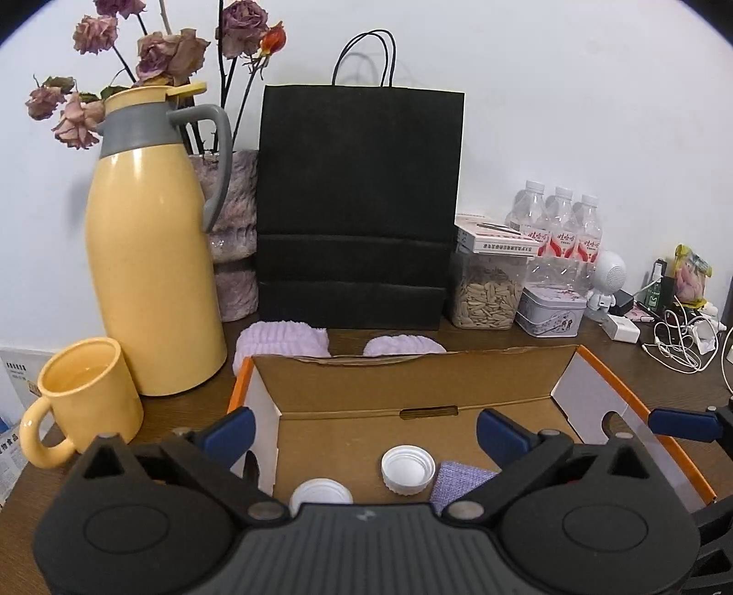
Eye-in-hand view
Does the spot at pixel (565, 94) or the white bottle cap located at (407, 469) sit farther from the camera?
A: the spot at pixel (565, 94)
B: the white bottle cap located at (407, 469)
A
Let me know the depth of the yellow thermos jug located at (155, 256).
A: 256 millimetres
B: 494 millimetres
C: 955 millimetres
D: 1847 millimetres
A
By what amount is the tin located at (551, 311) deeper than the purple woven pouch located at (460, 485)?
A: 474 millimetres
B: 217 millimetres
B
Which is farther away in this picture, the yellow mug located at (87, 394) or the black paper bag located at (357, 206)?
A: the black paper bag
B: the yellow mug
A
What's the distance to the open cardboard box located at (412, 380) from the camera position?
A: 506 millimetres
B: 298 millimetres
B
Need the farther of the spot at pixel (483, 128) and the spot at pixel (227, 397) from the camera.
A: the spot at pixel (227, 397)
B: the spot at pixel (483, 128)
B
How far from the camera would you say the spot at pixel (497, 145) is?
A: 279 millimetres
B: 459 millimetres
B
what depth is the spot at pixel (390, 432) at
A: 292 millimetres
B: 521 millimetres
A
